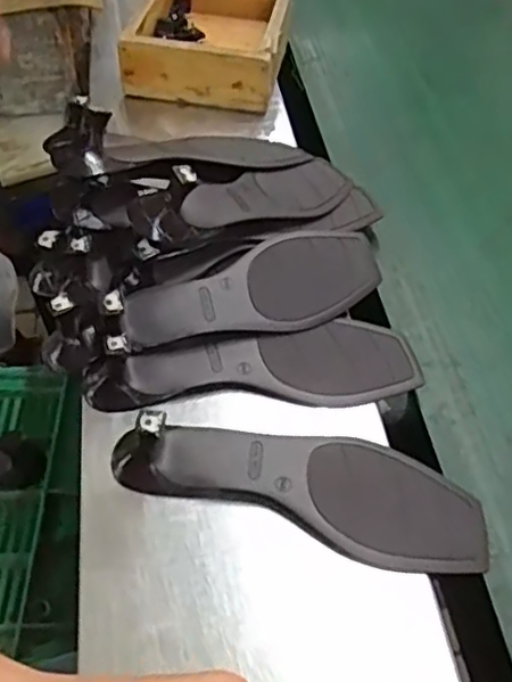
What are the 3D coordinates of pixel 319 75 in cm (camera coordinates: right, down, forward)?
(7.2, -30.1, 80.4)

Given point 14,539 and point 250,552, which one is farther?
point 14,539

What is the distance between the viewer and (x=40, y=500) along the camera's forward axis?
682 millimetres

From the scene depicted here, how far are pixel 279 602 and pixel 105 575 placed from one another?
10.0 centimetres

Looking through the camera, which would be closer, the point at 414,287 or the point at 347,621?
the point at 347,621

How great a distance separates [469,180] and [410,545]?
392 millimetres

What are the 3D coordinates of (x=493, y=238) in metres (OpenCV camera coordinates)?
(0.212, -0.092, 0.641)

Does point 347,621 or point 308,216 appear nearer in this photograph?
point 347,621

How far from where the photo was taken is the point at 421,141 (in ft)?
2.368

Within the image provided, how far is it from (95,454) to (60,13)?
1.890 ft

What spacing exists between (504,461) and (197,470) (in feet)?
0.683

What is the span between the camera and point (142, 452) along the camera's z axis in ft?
1.468

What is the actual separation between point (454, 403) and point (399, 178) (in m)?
0.259

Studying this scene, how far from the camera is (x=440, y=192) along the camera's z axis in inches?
26.57

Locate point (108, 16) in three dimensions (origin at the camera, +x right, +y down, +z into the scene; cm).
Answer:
(-17.1, -37.5, 81.2)

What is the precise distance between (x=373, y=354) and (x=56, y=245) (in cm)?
25.0

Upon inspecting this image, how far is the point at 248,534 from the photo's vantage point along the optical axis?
43.2 centimetres

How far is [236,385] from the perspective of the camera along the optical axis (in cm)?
49.7

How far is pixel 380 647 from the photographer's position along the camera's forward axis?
0.398 m

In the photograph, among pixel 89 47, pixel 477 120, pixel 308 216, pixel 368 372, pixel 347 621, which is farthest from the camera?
pixel 89 47

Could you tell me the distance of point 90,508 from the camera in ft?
1.465

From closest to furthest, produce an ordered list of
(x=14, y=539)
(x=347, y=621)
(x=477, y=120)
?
1. (x=347, y=621)
2. (x=14, y=539)
3. (x=477, y=120)

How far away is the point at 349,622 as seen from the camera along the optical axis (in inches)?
15.96
